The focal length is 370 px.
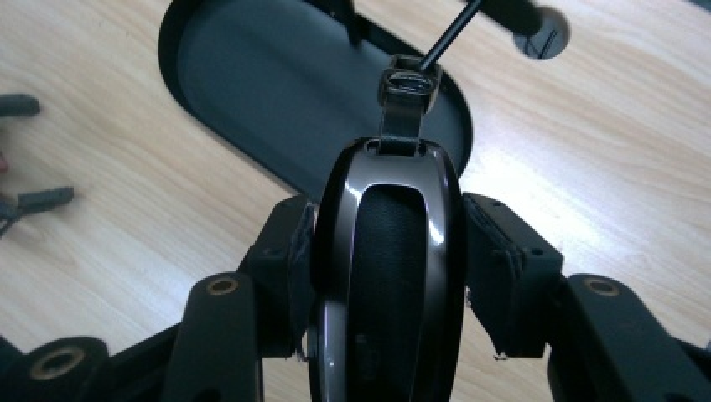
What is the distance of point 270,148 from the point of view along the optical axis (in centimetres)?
34.0

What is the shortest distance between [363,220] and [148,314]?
0.34 m

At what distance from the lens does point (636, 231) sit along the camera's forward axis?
0.31 meters

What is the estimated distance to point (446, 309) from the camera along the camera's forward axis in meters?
0.09

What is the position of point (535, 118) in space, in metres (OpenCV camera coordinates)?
(0.159, -0.073, 0.320)

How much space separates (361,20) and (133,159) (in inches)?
10.02

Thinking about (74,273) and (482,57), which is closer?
(482,57)

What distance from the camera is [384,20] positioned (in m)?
0.34

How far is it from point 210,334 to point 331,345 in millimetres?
42

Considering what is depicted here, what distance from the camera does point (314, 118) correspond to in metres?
0.34

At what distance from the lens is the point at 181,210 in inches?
13.62

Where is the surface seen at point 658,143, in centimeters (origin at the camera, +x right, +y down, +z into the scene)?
(25.9, -4.9, 30.9)

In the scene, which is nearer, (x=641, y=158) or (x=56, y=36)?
(x=641, y=158)

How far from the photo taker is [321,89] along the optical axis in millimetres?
338

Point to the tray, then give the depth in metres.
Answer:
(254, 92), 0.344 metres

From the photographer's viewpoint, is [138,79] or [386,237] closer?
[386,237]

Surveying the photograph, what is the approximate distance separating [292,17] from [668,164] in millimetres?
357

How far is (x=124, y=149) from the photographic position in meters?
0.35
